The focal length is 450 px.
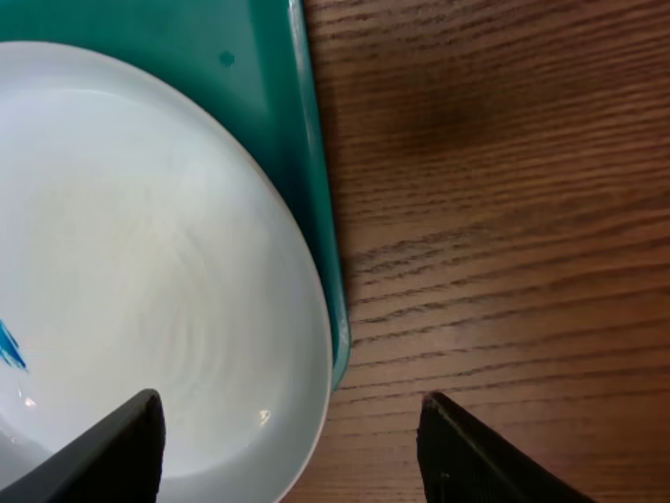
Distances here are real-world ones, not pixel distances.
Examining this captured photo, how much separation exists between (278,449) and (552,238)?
0.386ft

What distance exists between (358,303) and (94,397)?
11.6 centimetres

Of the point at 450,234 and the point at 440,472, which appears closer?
the point at 440,472

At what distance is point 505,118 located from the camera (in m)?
0.137

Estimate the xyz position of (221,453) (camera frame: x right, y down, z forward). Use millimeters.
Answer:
(-46, 82, 180)

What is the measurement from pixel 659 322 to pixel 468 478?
0.392ft

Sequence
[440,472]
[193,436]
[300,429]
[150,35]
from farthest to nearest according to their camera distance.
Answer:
[193,436], [300,429], [150,35], [440,472]

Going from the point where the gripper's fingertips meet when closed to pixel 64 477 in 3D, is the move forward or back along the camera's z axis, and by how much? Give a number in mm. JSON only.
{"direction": "back", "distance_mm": 38}

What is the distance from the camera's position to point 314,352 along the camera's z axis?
149 millimetres

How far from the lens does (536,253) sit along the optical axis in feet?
0.499

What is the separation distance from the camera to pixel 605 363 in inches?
6.49

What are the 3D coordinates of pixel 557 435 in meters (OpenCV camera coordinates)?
(0.083, 0.069, 0.178)

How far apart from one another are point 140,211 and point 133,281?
0.089ft

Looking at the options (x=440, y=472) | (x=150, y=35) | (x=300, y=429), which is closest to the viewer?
(x=440, y=472)

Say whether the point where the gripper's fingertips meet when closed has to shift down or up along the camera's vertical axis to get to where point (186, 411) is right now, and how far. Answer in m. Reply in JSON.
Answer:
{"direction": "down", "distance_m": 0.029}

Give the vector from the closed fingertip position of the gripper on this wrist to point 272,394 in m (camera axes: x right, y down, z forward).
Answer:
(-0.013, 0.018, 0.072)

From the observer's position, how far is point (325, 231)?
0.142 metres

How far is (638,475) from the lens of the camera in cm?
18.1

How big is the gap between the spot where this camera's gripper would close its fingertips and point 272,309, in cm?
6.3

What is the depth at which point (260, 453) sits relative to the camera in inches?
6.73

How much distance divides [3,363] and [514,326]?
0.663 feet

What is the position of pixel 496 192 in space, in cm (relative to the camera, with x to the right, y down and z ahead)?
(4.9, -1.8, 14.6)

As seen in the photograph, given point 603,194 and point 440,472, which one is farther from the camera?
point 603,194

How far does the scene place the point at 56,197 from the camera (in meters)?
0.150

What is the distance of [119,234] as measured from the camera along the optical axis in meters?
0.153

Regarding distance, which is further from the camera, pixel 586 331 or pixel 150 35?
pixel 586 331
